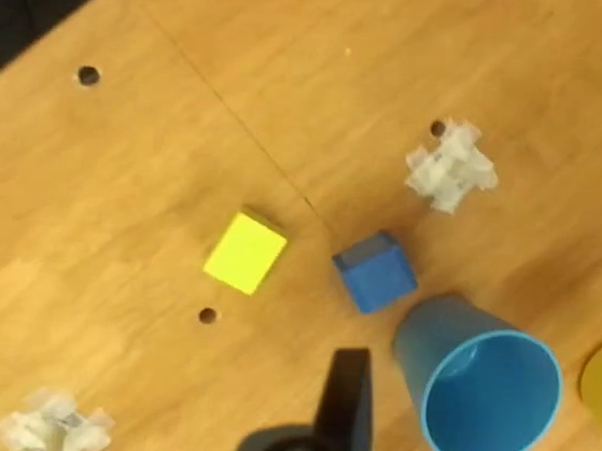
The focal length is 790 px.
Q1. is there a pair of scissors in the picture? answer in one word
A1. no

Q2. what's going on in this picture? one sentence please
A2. a wooden surface seen from above holds a yellow block, a blue block, a blue cup and some whitish clumps, with a dark gripper part at the bottom edge.

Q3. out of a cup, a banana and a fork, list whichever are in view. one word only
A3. cup

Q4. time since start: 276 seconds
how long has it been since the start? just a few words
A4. 276 seconds

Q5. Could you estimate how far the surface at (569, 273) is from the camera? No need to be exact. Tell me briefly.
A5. 467 millimetres, roughly.

